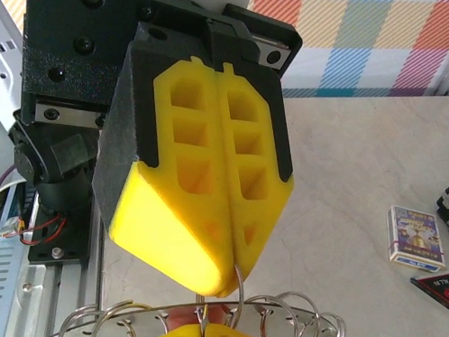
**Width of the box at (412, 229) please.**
Roughly 6.6 centimetres

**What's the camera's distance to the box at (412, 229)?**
Roughly 46.7 centimetres

